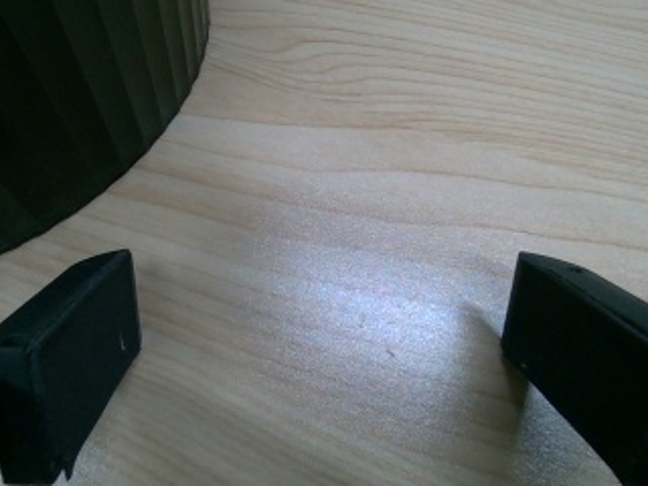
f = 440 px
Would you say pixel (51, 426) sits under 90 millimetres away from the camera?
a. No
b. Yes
b
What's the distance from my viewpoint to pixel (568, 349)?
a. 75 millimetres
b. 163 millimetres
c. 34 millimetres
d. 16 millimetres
a
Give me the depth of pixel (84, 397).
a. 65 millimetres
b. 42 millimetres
a
